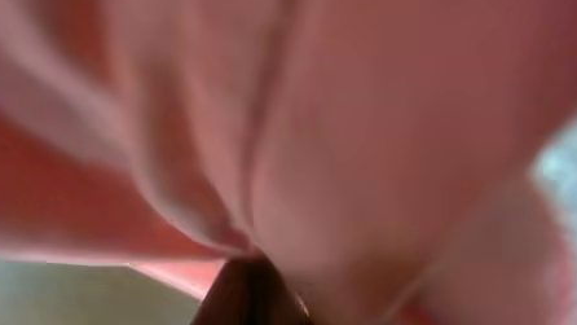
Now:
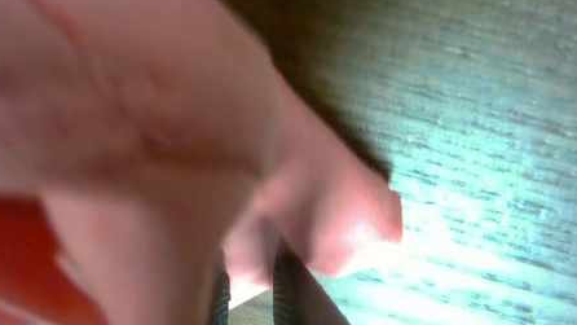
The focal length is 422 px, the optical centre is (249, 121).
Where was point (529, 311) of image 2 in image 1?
out of view
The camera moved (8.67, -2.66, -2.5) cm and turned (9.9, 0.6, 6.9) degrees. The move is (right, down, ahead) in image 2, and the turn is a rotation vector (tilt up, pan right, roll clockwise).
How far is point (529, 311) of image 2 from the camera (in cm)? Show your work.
Same point in image 1: out of view, so can't triangulate
Depth ≈ 9.6 cm
